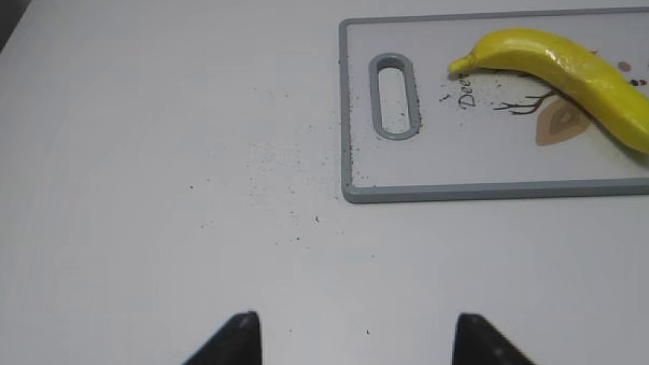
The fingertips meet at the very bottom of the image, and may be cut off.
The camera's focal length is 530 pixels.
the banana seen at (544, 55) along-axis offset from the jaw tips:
0.367 m
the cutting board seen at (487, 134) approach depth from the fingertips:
0.334 m
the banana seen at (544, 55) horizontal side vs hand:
right
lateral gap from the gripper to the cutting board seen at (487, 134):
0.112 m to the right
